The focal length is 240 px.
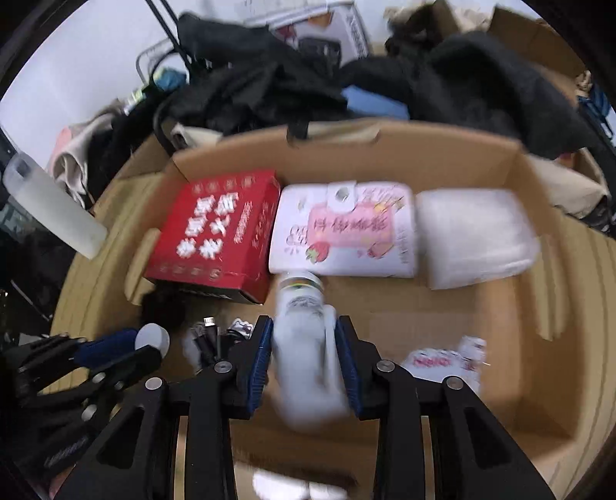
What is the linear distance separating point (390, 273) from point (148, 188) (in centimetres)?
36.1

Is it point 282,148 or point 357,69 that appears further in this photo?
point 357,69

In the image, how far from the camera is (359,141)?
0.490ft

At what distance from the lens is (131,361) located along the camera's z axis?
0.317ft

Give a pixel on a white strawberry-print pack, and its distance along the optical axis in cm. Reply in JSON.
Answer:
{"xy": [342, 230], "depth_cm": 16.1}

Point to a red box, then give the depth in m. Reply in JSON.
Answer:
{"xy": [216, 234], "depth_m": 0.167}

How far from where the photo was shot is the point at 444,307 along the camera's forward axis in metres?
0.136

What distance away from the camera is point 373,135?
0.144 m

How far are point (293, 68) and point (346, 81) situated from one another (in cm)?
11.6

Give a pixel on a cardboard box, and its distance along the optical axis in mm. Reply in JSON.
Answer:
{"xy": [442, 153], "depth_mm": 136}

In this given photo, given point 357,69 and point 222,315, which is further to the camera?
point 357,69

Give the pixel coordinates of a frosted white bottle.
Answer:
(53,203)

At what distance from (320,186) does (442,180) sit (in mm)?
98

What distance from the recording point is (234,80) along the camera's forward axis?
11.74 inches

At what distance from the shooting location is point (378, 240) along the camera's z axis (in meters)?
0.152

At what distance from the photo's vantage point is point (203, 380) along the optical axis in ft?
0.219

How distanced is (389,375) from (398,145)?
0.477ft

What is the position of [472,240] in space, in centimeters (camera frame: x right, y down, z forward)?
(10.3, -1.3, 11.8)

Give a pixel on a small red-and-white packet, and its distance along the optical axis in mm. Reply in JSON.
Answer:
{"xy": [442, 357], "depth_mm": 122}

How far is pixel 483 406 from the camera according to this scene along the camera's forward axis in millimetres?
48

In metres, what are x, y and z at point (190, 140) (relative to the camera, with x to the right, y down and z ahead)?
(-0.198, -0.210, 0.342)

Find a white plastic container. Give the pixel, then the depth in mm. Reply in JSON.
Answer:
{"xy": [473, 234], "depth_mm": 118}
